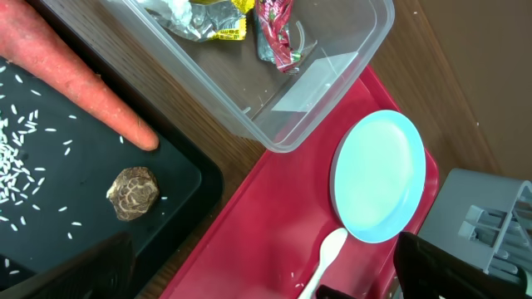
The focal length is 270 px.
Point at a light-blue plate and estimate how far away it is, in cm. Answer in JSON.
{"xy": [377, 169], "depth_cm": 39.3}
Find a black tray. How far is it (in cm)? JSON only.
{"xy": [81, 171], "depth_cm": 22.4}
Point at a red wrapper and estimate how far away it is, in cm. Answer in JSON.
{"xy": [270, 19], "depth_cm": 28.0}
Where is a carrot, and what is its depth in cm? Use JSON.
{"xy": [34, 48], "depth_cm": 17.8}
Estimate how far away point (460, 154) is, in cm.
50.4
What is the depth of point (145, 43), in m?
0.241
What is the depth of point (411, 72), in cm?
42.0
